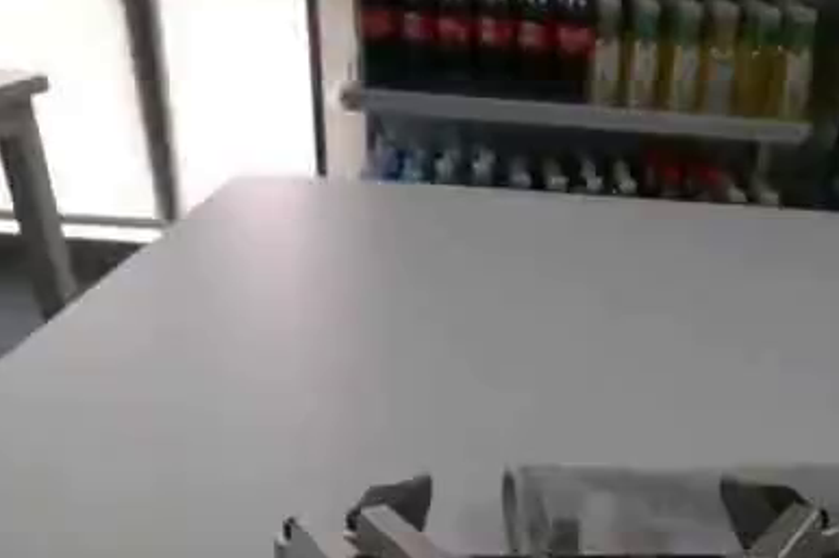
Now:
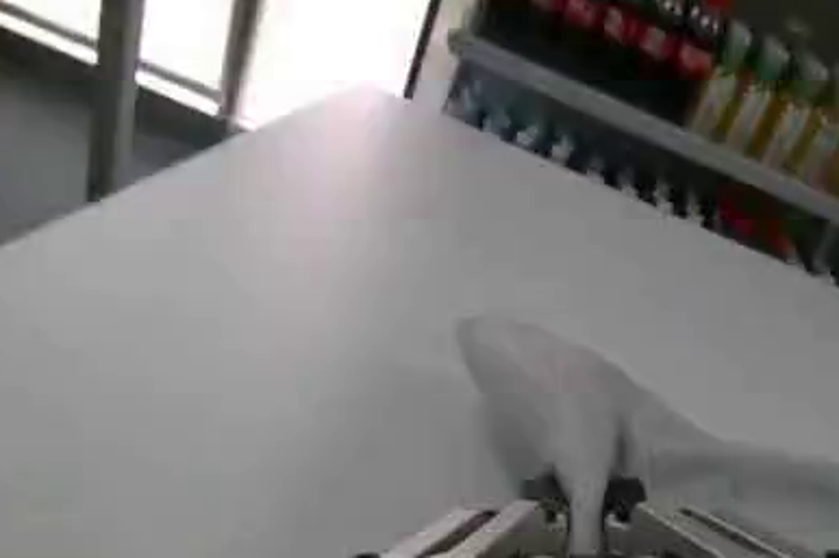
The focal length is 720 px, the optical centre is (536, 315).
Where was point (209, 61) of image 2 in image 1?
[137, 194]
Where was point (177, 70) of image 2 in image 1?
[104, 213]
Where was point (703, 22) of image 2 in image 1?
[570, 1]
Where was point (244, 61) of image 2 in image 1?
[171, 183]
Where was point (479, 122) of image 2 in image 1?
[397, 165]
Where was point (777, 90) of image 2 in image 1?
[660, 39]
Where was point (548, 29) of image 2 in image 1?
[431, 57]
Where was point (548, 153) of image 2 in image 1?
[470, 171]
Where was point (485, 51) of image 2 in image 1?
[382, 97]
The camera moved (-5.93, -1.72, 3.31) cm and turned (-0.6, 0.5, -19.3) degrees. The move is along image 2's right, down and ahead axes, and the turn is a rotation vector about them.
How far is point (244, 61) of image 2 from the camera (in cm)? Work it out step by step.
Same point in image 1: (171, 183)
Lens distortion: small
Without the rotation = (171, 183) rotated by (0.6, -0.5, 19.3) degrees = (228, 60)
Shift in x = 228 - 244 = -16 px
Pixels from centre = 228 - 536 = -308 px
Depth = (focal length * move right - pixels from centre * move ahead) / shift = (720 * (-5.93) - (-308) * 3.31) / (-16) = (-4269.6 - (-1019.48)) / (-16) = -3250.12 / (-16) = 203.1 cm
